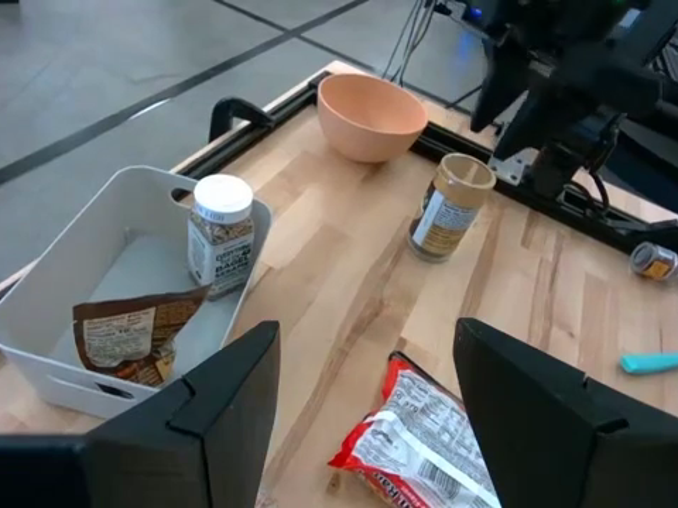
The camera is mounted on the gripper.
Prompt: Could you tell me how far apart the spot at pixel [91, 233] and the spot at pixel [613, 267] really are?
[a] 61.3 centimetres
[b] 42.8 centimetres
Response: a

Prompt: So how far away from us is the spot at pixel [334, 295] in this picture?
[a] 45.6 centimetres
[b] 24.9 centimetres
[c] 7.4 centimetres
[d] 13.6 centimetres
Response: a

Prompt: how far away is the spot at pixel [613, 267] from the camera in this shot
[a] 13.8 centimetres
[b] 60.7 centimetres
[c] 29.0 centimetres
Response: b

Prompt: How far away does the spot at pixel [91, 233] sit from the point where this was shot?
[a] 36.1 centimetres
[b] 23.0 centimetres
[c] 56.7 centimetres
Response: a

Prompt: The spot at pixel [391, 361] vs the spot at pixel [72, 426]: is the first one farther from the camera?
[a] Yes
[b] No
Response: a

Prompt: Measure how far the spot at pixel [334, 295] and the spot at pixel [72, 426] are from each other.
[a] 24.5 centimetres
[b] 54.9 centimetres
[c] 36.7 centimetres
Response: a

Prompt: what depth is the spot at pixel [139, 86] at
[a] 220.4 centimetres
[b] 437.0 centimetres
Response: a

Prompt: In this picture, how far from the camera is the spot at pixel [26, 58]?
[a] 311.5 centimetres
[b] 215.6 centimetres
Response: b

